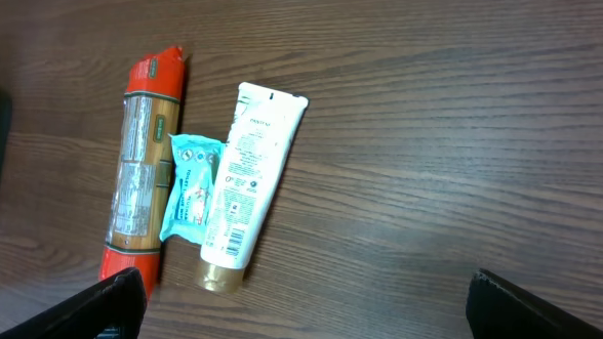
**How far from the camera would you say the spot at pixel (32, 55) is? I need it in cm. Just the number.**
56.7

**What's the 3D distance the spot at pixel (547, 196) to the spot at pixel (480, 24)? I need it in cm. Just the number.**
16.3

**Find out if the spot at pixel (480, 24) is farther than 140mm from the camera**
Yes.

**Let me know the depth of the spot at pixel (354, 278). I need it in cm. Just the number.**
31.8

